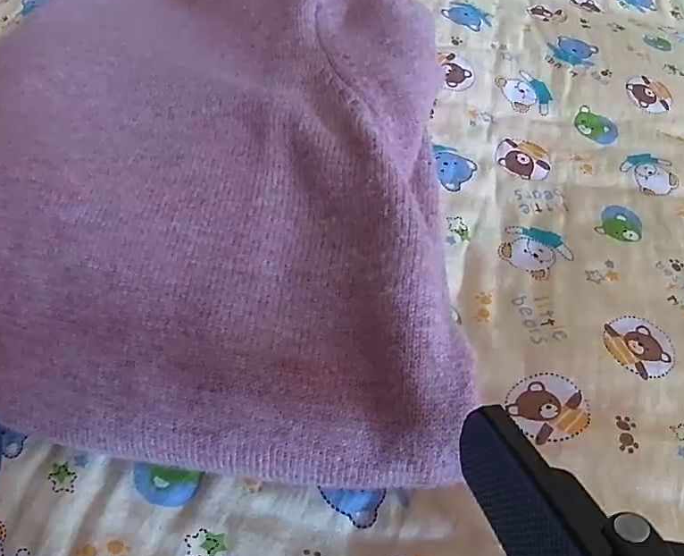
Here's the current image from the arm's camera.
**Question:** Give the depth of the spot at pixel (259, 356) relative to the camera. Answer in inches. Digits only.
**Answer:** 5.6

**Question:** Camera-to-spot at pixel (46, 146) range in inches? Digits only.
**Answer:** 6.7

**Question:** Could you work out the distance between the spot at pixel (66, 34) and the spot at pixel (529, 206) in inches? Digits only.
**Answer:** 9.7

